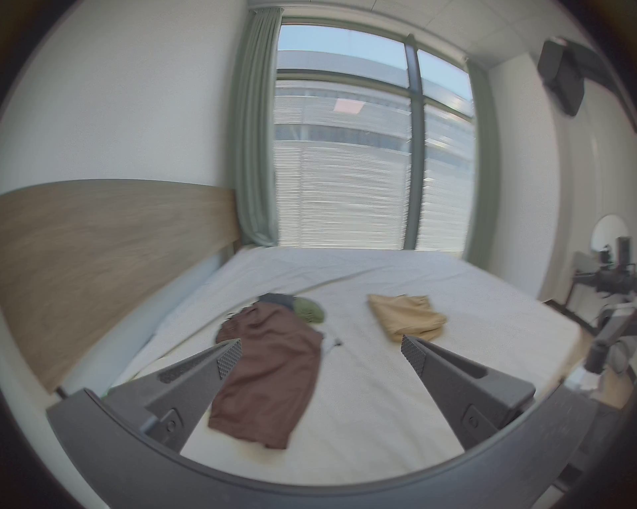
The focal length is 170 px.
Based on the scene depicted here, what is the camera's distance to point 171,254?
22.03 inches

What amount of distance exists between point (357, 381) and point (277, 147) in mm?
1627

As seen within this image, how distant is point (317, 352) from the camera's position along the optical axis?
41.2cm

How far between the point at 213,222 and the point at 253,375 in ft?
2.980

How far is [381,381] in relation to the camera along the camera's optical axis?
1.134 feet

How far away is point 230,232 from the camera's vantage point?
115.1cm

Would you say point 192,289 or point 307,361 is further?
point 192,289

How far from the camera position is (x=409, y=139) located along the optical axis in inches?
53.49

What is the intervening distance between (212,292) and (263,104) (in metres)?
1.382

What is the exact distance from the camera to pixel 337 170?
4.673 ft

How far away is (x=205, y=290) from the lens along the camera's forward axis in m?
0.680

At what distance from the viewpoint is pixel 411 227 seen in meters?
1.578

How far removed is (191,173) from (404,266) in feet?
4.640

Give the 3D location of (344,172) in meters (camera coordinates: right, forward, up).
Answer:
(0.239, 1.436, 0.737)

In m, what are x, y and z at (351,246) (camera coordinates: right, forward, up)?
(0.327, 1.665, 0.080)

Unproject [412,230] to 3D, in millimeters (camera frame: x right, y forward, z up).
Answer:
(945, 1574, 248)

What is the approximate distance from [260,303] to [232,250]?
36.59 inches

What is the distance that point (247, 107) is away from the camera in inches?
39.28

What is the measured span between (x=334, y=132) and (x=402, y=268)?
4.160ft

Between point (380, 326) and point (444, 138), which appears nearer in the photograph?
point (380, 326)

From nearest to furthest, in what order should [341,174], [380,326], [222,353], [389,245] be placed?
1. [222,353]
2. [380,326]
3. [341,174]
4. [389,245]

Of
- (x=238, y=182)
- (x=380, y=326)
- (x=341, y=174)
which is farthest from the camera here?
(x=341, y=174)

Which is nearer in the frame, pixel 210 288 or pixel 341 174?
pixel 210 288
